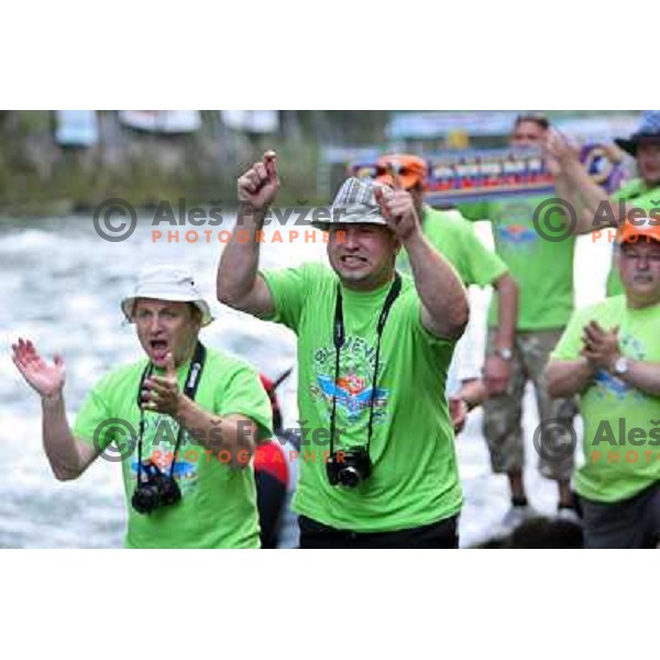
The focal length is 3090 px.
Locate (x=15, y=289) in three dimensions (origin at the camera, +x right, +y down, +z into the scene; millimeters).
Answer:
(-1528, -195, 15023)

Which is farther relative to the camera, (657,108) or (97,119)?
(97,119)

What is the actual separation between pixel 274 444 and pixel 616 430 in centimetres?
186

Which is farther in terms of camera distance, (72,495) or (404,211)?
(72,495)

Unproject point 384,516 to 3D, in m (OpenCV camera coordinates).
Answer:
(0.15, 0.50, 8.28)

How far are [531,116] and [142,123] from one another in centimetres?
496

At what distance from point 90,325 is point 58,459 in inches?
277

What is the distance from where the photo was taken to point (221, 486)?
27.1 ft

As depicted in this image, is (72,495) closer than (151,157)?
Yes

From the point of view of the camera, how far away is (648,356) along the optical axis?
378 inches

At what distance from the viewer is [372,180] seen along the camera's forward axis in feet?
27.9

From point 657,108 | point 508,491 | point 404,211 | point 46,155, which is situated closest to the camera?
point 404,211

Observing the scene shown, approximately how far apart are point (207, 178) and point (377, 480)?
965 centimetres

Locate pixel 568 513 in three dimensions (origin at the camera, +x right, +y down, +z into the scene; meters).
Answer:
(0.99, 0.76, 12.86)

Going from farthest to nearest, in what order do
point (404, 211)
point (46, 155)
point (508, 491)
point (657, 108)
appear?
point (46, 155)
point (508, 491)
point (657, 108)
point (404, 211)

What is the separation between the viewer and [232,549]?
8297mm

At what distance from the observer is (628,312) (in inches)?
385

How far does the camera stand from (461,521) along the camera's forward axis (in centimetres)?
1290

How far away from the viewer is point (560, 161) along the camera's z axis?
1170cm

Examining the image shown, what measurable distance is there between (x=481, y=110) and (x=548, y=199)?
129 cm

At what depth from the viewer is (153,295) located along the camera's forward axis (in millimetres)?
8273

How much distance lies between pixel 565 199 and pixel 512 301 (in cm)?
54

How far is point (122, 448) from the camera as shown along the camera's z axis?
845cm
